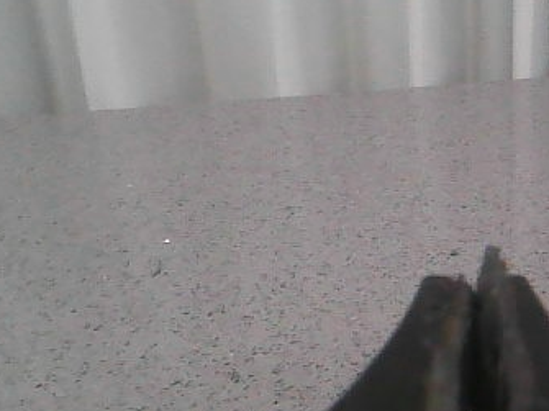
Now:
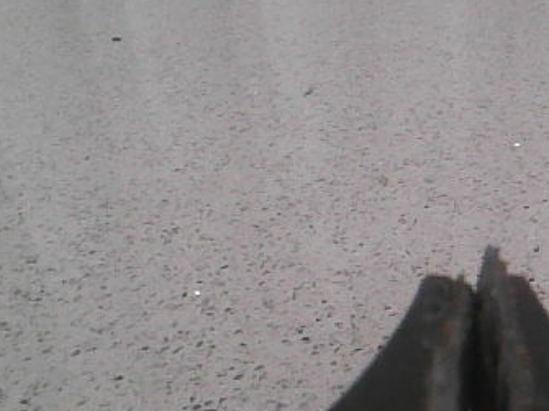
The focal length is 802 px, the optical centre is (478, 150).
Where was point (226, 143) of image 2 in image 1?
[85, 341]
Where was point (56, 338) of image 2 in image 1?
out of view
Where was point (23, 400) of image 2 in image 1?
out of view
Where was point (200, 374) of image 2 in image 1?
out of view
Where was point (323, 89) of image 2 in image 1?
[173, 261]
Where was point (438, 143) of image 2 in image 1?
[284, 318]
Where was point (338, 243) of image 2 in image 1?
out of view
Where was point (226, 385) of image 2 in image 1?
out of view
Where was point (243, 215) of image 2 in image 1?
out of view
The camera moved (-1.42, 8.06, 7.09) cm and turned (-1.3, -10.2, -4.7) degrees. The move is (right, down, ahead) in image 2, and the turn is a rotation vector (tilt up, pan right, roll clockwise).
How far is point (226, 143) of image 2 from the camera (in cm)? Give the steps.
Same point in image 1: (85, 341)
Lens distortion: small
With the camera's turn undone = (85, 341) rotated by (1.3, 10.2, 4.7) degrees = (238, 285)
Shift in y = 285 − 143 = 142 px
Pixels from centre = 285 − 150 = 135 px
Depth = (focal length × move down − pixels from centre × move ahead) / shift = (802 × 8.06 − 135 × 7.09) / 142 = (6464.12 − 957.15) / 142 = 5506.97 / 142 = 38.8 cm
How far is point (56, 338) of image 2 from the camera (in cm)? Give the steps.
Same point in image 1: out of view, so can't triangulate
Depth by eye ≈ 25.4 cm
